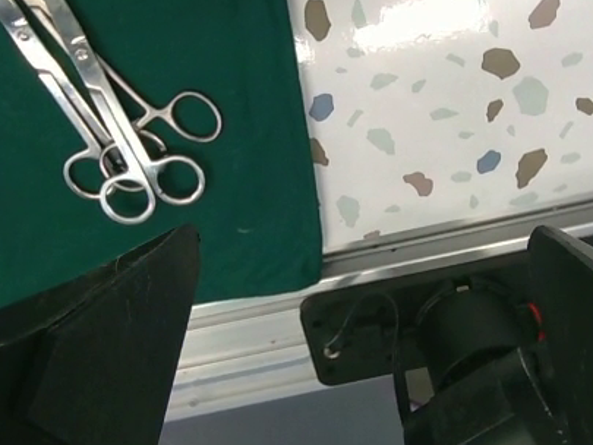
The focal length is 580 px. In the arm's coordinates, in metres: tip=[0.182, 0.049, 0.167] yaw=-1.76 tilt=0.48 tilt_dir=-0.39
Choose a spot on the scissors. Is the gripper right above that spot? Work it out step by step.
Scissors: pixel (109, 133)
Spot straight below the gripper: (335, 81)
Gap right in the picture ≈ -0.115 m
Gap up in the picture ≈ -0.022 m
Picture right, in the arm's axes = (cos(yaw), sin(yaw)) = (cos(-1.76), sin(-1.76)) = (-0.188, -0.982)
Picture up, in the arm's axes = (-sin(yaw), cos(yaw)) = (0.982, -0.188)
Move = gap right · picture right + gap up · picture up = -0.115 · (-0.188, -0.982) + (-0.022) · (0.982, -0.188) = (0.000, 0.117) m
Target = tip + move = (0.182, 0.049) + (0.000, 0.117) = (0.182, 0.166) m
Length of the move = √(0.000² + 0.117²) = 0.117 m
Lined up (within 0.02 m)? 0.117 ≥ 0.02, so no
